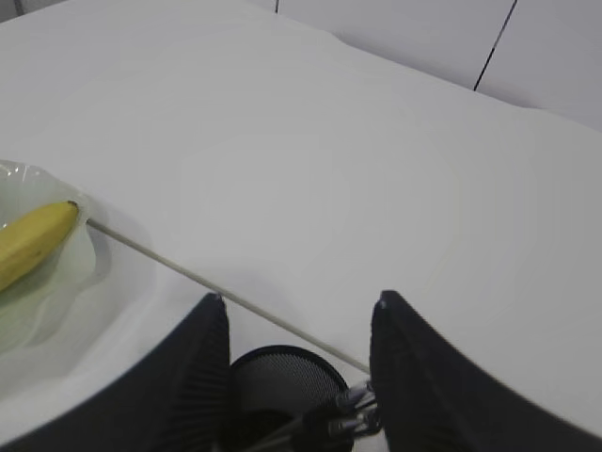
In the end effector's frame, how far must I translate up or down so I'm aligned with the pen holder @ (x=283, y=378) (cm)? Go 16 cm down.
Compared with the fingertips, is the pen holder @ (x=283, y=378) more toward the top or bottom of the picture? The pen holder @ (x=283, y=378) is closer to the bottom edge than the fingertips.
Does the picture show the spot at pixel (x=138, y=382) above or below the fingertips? In the picture, the spot at pixel (x=138, y=382) is below the fingertips.
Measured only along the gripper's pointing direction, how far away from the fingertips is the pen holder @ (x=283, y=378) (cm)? Around 14 cm forward.
